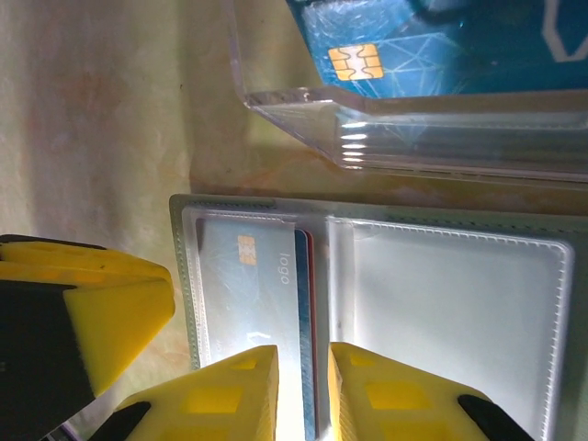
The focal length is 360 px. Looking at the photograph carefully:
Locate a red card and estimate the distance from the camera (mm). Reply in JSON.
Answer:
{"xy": [309, 303], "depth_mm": 123}

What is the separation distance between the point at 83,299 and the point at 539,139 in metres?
0.124

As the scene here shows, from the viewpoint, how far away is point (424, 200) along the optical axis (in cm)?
10.2

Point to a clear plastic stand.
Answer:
(413, 137)

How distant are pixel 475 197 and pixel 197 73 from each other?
0.376ft

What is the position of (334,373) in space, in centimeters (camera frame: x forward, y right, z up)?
(7.8, 0.8, -3.3)

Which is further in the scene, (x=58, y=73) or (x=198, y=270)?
(x=58, y=73)

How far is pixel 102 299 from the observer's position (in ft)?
0.357

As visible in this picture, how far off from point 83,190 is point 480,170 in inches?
9.01

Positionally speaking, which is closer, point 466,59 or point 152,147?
point 466,59

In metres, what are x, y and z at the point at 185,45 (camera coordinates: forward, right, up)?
(0.146, -0.046, 0.072)

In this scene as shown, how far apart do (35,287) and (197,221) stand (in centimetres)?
6.2

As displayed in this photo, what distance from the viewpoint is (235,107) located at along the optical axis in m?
0.137

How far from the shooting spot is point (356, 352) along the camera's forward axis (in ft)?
0.272

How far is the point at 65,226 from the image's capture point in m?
0.255

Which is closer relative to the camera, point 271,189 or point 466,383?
point 466,383

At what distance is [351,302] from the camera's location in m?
0.113

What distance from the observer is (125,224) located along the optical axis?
0.668 ft

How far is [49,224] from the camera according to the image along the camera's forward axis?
273mm
